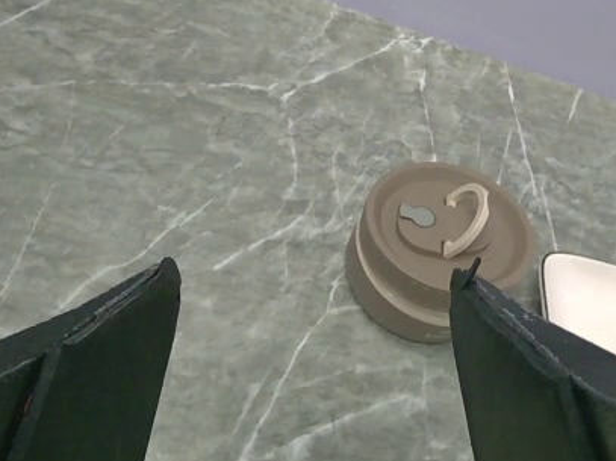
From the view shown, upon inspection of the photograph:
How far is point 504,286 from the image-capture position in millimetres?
374

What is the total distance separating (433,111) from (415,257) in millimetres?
227

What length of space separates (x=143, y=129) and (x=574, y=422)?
17.23 inches

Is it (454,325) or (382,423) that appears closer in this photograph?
(454,325)

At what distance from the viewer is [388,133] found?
52.4cm

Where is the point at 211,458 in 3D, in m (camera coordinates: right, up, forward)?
(-0.056, -0.132, 0.350)

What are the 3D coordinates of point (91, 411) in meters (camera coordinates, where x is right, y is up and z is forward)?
(-0.036, -0.031, 0.102)

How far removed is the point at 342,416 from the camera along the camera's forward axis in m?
0.38

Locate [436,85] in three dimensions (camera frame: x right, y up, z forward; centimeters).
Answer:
(12.7, 14.4, 57.6)

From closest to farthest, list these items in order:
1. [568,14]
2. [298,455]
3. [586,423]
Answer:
1. [586,423]
2. [298,455]
3. [568,14]

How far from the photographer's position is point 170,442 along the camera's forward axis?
350 mm

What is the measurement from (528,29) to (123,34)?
402 millimetres

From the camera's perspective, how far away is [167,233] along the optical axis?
0.42m

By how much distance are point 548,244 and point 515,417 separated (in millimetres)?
442

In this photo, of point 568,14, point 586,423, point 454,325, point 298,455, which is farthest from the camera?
point 568,14

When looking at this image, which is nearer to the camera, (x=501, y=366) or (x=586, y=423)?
(x=586, y=423)

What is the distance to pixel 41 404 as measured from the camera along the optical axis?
86 mm

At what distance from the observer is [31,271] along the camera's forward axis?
1.262ft

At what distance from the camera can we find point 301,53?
1.820 feet

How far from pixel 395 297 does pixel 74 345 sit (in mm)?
304

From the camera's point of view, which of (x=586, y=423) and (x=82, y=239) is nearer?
(x=586, y=423)

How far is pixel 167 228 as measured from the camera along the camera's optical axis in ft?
1.39

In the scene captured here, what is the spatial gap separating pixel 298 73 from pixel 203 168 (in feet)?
0.47
